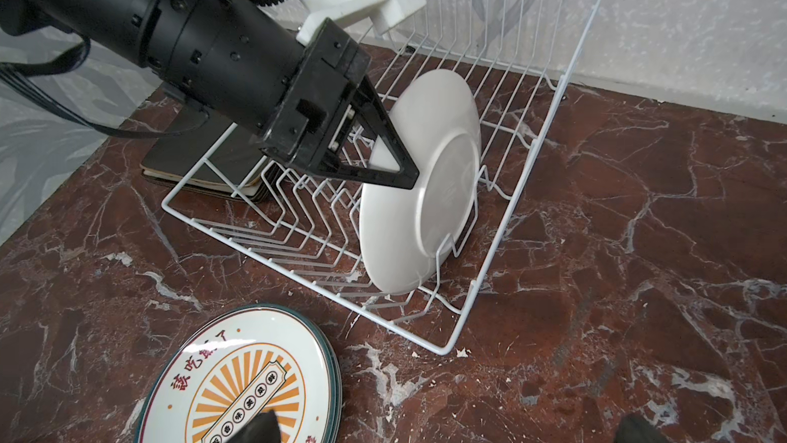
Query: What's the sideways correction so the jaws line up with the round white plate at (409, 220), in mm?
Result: left by 23 millimeters
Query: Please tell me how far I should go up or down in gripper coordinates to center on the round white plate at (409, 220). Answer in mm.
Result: down by 26 millimeters
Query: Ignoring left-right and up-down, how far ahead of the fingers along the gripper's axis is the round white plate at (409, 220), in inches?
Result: 7.4 inches
